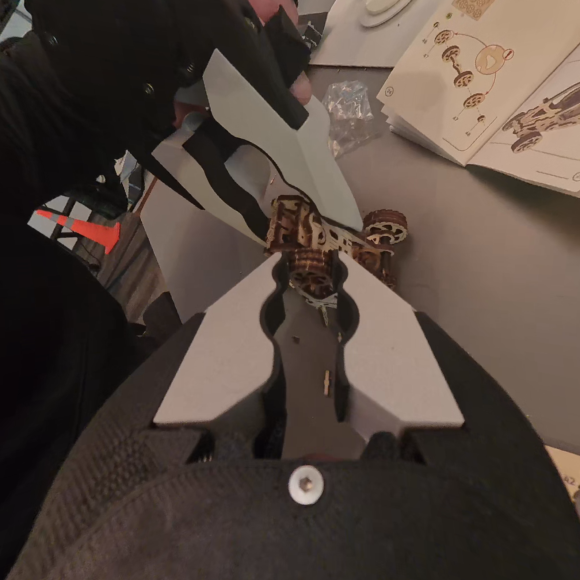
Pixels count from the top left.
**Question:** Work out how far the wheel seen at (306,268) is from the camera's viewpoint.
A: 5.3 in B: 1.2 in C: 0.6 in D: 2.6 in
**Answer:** A

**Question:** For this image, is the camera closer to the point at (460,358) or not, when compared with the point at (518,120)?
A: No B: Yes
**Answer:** B

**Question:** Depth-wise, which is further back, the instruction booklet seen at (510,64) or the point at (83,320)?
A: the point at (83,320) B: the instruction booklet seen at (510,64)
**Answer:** A

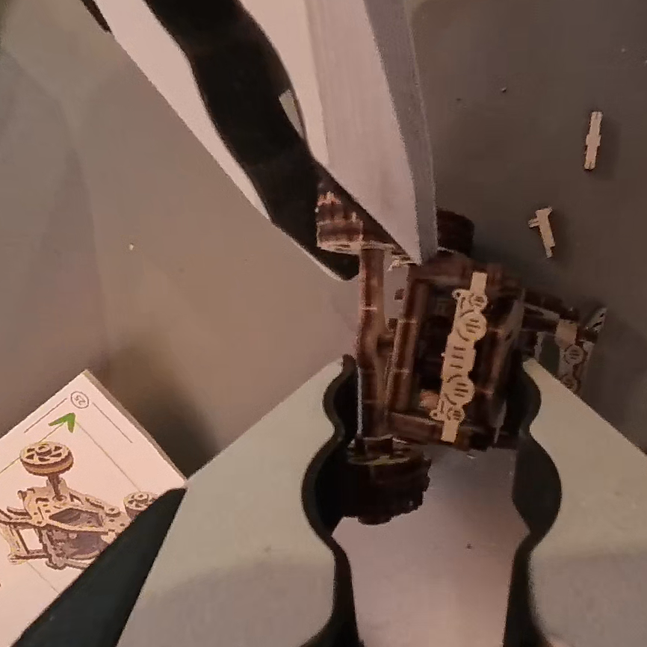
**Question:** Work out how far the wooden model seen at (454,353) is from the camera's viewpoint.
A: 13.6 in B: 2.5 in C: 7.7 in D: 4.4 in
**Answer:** D

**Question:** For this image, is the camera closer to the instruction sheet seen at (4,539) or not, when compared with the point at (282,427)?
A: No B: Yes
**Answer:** A

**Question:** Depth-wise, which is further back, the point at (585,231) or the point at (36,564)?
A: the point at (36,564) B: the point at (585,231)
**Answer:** A

